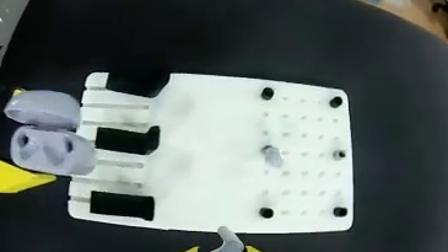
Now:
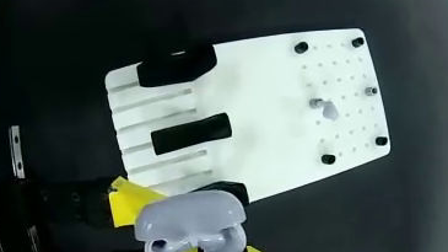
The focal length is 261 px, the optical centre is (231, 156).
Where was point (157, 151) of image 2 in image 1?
[96, 145]
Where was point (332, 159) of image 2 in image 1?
[270, 213]
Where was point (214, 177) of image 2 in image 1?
[141, 191]
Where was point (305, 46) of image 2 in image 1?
[270, 93]
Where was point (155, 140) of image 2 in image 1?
[98, 135]
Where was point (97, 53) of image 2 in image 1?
[89, 55]
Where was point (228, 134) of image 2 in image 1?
[155, 147]
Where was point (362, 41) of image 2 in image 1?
[341, 102]
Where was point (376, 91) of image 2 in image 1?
[345, 156]
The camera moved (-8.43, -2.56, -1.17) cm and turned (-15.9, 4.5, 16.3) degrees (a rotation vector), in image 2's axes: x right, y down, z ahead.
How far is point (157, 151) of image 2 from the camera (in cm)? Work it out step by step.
Same point in image 1: (96, 145)
Lens distortion: too large to triangulate
Depth ≈ 21.1 cm
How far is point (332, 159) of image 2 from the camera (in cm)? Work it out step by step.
Same point in image 1: (270, 213)
Lens distortion: too large to triangulate
Depth ≈ 25.6 cm
